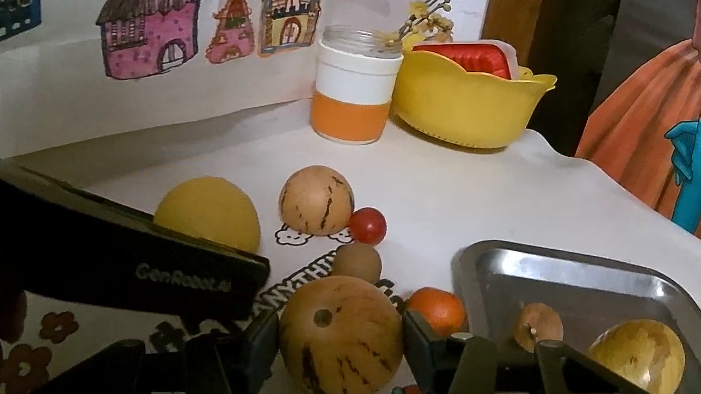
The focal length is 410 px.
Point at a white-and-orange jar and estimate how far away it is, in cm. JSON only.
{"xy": [358, 68], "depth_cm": 35.2}
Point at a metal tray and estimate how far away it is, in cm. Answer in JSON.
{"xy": [594, 294], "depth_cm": 24.4}
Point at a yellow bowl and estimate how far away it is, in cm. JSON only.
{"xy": [473, 110], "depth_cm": 38.6}
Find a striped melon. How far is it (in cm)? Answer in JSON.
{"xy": [340, 328], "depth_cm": 12.8}
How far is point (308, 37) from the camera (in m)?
0.367
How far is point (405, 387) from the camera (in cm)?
17.1
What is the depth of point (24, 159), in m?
0.211
